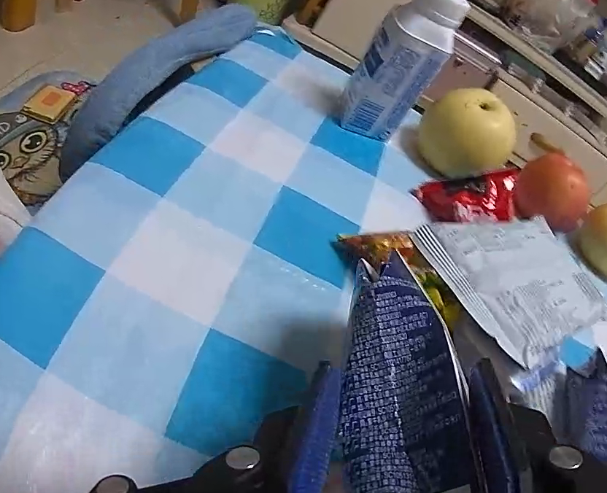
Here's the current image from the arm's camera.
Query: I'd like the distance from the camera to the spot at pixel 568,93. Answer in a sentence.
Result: I'd say 48.5 inches.
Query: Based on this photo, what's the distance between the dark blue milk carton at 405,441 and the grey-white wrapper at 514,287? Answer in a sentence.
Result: It's about 5.7 inches.
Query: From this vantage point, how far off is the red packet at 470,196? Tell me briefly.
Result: Roughly 12.1 inches from the viewpoint.
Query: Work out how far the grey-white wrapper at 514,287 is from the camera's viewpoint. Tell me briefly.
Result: 8.4 inches or so.
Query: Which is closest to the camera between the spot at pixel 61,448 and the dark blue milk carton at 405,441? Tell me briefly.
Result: The dark blue milk carton at 405,441.
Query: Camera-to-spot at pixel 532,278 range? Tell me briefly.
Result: Maybe 8.8 inches.
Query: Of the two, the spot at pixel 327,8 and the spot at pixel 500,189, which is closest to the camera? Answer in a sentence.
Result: It's the spot at pixel 500,189.
